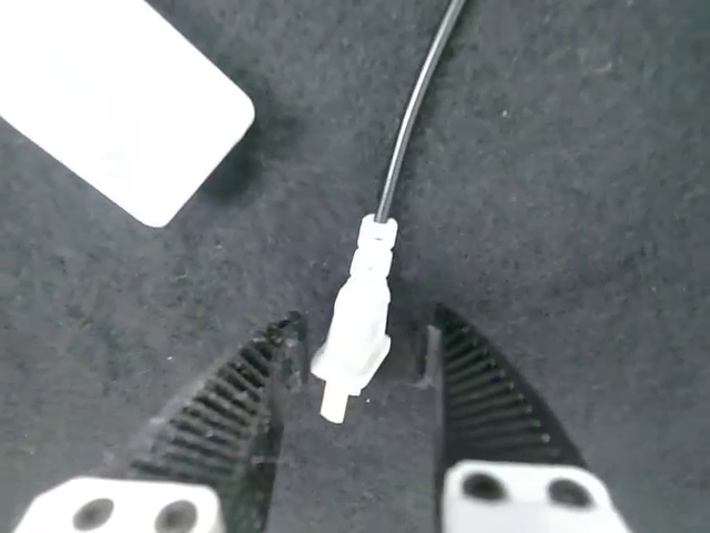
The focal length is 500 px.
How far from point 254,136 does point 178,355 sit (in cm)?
6.9

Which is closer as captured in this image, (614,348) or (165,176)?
(165,176)

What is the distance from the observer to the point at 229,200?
12.1cm

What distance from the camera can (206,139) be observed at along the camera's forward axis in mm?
102

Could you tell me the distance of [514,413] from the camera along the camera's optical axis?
9.3cm

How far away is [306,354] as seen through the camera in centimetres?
12.5

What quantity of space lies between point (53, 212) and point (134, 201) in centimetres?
3.4

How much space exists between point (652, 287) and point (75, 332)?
0.154 meters

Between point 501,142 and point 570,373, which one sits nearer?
point 501,142

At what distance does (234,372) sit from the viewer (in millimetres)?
105

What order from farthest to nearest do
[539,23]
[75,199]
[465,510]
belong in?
[75,199], [539,23], [465,510]

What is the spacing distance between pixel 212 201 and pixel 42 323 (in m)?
0.064

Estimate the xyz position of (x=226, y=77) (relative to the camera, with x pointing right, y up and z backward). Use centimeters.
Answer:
(-2.6, 3.9, -10.7)

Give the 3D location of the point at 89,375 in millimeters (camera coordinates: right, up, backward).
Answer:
(-76, -34, -149)

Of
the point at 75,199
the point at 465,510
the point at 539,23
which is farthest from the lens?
the point at 75,199

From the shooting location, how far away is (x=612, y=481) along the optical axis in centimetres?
16.0

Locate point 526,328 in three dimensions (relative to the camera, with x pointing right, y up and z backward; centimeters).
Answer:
(4.7, -1.8, -13.4)

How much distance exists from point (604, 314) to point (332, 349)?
71 millimetres

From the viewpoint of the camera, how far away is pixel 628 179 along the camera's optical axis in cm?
11.4

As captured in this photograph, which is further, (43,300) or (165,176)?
(43,300)

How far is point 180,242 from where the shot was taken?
0.127m

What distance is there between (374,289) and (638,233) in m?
0.065

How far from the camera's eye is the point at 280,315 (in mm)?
136
